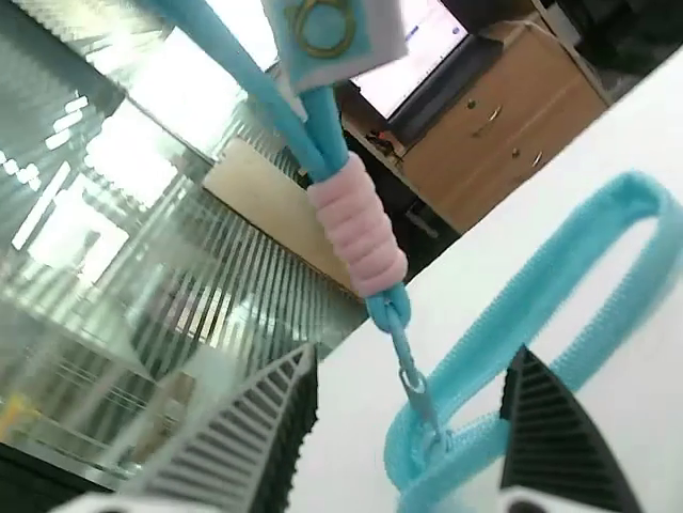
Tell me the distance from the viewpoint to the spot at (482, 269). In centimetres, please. 52.6cm
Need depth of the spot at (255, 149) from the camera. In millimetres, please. 1604mm
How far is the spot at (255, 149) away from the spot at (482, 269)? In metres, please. 1.224m
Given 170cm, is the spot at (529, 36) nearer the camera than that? yes
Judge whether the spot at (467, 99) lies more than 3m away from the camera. no
